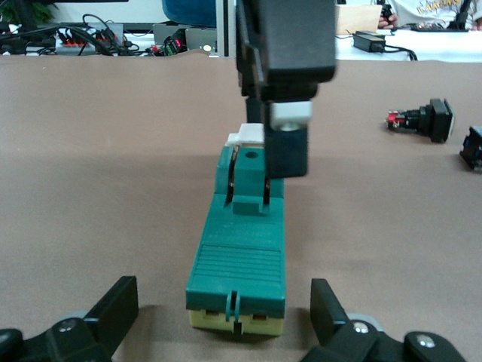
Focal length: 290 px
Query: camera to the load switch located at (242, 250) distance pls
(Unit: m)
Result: 0.143 m
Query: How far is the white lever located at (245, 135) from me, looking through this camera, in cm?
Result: 20.6 cm
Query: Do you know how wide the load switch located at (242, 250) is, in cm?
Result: 4.2 cm
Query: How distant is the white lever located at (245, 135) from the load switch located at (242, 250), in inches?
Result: 3.6 in
